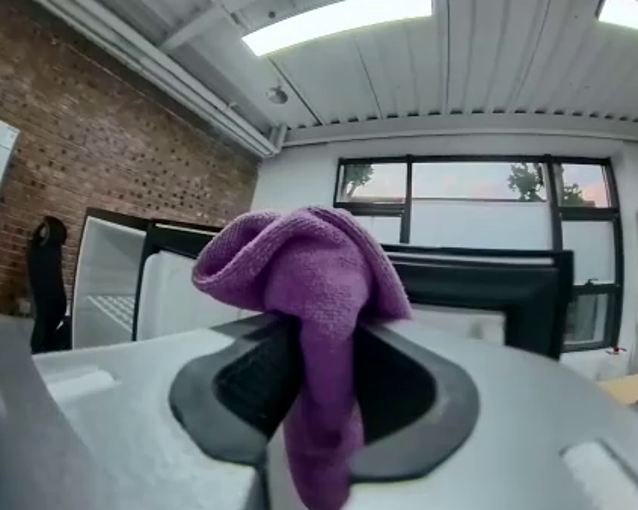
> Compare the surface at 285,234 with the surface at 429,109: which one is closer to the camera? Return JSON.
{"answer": "surface at 285,234"}
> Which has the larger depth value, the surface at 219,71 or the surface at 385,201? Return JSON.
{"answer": "surface at 385,201"}
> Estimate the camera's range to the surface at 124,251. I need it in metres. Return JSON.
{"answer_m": 0.52}
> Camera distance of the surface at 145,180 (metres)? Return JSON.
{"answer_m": 1.65}
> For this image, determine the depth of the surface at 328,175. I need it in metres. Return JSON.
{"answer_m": 2.56}
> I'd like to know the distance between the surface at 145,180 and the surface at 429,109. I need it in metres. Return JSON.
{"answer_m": 2.78}
